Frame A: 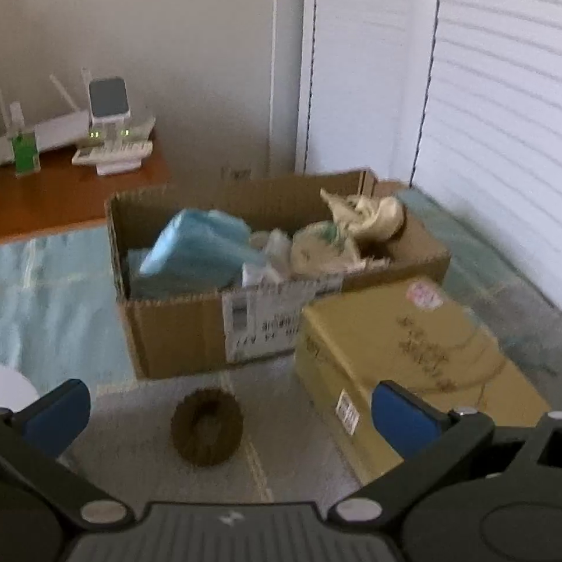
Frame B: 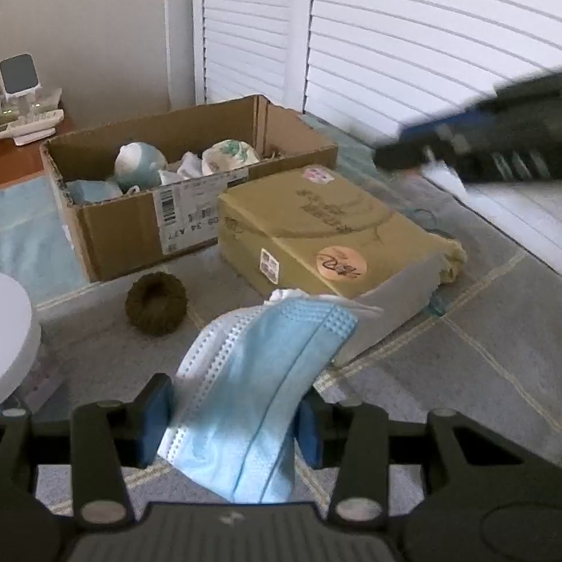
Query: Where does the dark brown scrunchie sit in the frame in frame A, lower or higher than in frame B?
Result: Lower
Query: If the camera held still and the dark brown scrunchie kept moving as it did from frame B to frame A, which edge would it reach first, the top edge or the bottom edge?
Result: The bottom edge
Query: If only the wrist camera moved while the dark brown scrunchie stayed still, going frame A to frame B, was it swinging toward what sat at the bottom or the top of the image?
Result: The bottom
